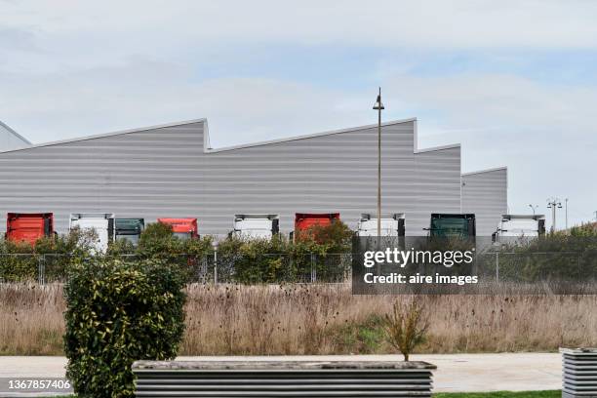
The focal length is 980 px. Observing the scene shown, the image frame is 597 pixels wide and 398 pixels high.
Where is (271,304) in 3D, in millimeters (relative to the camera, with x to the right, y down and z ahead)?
(-621, 2449, 22625)

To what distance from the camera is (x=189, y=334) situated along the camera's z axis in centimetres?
2077

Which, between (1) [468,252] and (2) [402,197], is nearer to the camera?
(1) [468,252]

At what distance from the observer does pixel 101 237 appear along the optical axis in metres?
44.8

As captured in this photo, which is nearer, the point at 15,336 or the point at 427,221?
the point at 15,336

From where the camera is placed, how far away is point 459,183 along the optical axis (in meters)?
70.2

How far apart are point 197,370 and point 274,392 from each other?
2.48 ft

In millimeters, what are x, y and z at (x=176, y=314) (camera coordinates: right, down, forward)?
(-1518, 1434, 12125)

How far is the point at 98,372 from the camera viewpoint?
11.5 meters

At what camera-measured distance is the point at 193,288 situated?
24734 mm

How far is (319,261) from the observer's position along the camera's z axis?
35531mm

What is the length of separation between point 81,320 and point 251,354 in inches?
362

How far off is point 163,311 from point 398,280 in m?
20.2

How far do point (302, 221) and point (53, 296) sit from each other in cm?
2244

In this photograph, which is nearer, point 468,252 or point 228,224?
point 468,252

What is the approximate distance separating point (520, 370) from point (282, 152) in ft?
169

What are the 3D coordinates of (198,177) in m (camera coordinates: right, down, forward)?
(-6.94, -1.52, 67.88)

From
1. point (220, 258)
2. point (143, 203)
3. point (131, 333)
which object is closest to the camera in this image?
point (131, 333)

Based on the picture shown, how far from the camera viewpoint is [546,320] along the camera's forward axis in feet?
74.0

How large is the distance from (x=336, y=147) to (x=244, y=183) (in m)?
6.87

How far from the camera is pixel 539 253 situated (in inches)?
1361

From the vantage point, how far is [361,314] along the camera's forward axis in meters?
22.8

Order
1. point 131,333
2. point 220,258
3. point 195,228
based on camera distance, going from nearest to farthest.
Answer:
point 131,333, point 220,258, point 195,228
